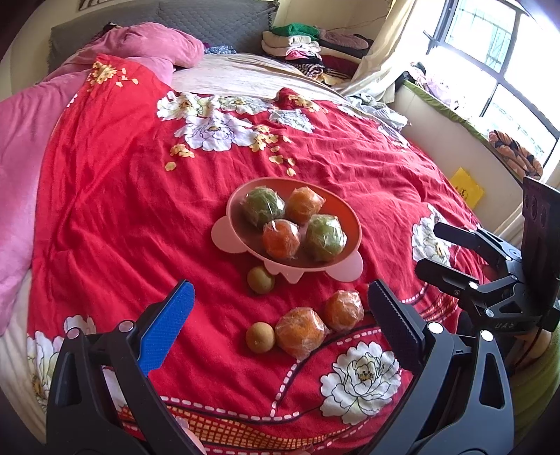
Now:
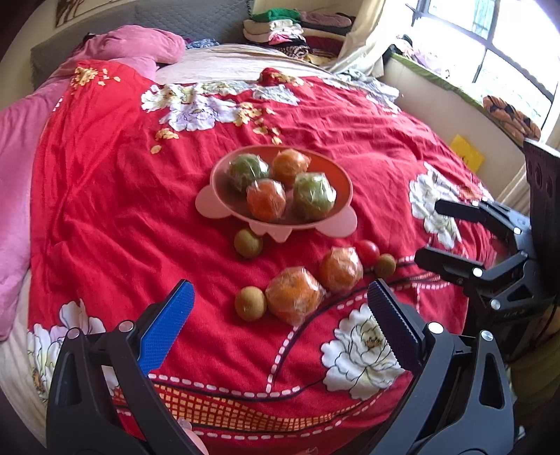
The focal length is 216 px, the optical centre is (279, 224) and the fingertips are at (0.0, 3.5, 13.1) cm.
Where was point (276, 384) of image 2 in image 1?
[279, 409]
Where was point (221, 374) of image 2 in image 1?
[230, 399]
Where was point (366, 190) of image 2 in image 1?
[372, 233]
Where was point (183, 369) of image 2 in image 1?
[196, 395]
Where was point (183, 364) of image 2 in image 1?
[196, 390]
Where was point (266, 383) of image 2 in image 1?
[270, 409]
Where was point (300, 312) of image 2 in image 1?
[306, 349]
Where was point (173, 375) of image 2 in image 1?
[185, 398]
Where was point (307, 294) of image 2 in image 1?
[313, 334]
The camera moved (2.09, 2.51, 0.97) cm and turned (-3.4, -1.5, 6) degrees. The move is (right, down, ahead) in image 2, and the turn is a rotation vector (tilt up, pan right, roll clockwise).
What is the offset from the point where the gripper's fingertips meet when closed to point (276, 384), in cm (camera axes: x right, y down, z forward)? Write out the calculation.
Same point in image 1: (279, 409)
Lens distortion: too large to triangulate
Depth by eye: about 12.4 cm
Right of the camera: about -0.2 cm
Down from the camera: about 11.5 cm
Offset = (right, down, depth) - fingertips = (-0.2, 11.5, 12.4) - (0.0, 3.5, 13.1) = (-0.2, 8.0, -0.7) cm
Between the fingers? no
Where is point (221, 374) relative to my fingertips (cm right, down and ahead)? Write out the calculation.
Same point in image 1: (230, 399)
Lens distortion: too large to triangulate
Depth by eye: about 12.0 cm
Right of the camera: about -4.1 cm
Down from the camera: about 10.5 cm
Offset = (right, down, depth) - fingertips = (-4.1, 10.5, 12.0) - (0.0, 3.5, 13.1) = (-4.1, 7.0, -1.1) cm
Between the fingers? no
